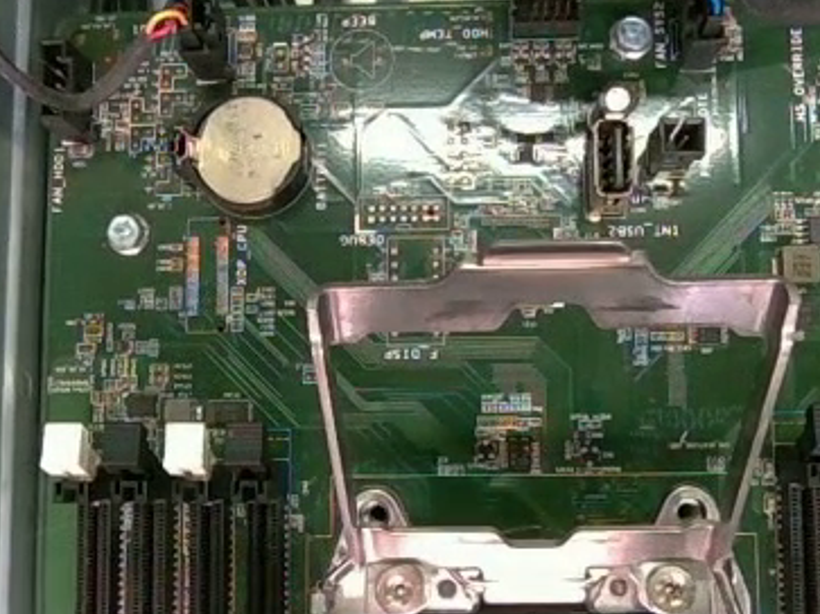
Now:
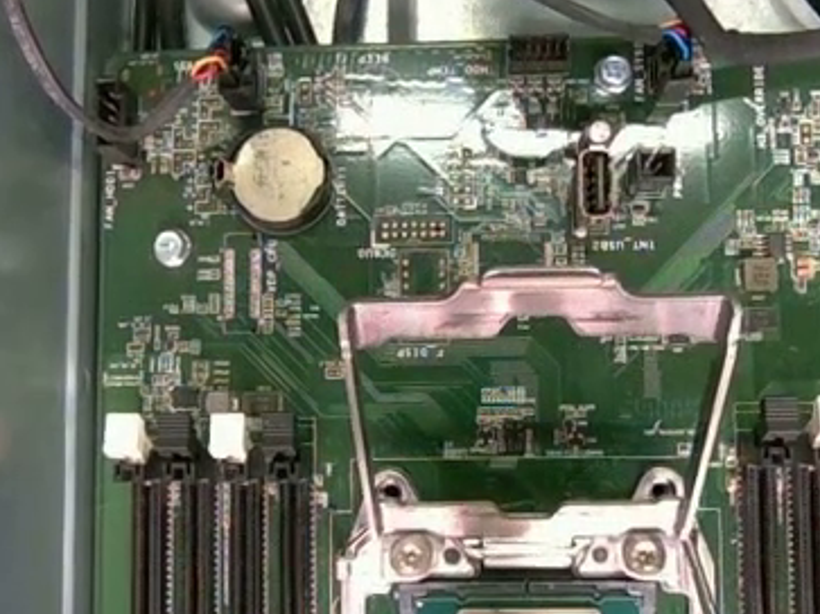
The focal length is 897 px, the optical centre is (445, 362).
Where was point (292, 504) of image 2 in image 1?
[263, 529]
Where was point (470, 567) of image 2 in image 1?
[468, 602]
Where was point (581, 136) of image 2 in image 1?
[595, 106]
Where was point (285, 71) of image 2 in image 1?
[258, 34]
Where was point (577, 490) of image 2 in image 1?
[591, 513]
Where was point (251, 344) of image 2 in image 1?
[218, 344]
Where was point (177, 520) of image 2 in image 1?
[130, 546]
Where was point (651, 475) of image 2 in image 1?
[678, 494]
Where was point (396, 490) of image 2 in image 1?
[382, 513]
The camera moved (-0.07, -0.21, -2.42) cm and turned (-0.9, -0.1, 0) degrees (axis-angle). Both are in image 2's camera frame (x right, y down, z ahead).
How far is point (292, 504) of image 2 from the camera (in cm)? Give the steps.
In image 1: (263, 529)
Lens distortion: small
Corrected for the turn = (263, 529) rotated by (0.9, 0.1, 0) degrees = (265, 514)
Shift in x = 265 - 292 = -27 px
Pixels from centre = 265 - 445 = -180 px
Depth = (focal length · move right - pixels from centre · move ahead) / shift = (897 · (-0.07) - (-180) · (-2.42)) / (-27) = (-62.79 - 435.6) / (-27) = -498.39 / (-27) = 18.5 cm
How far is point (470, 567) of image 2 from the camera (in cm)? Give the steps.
In image 1: (468, 602)
Lens distortion: small
Corrected for the turn = (468, 602) rotated by (0.9, 0.1, 0) degrees = (469, 587)
Shift in y = 587 - 567 = 20 px
Pixels from centre = 587 - 362 = 225 px
Depth = (focal length · move down - pixels from centre · move ahead) / shift = (897 · (-0.21) - 225 · (-2.42)) / 20 = (-188.37 - (-544.5)) / 20 = 356.13 / 20 = 17.8 cm
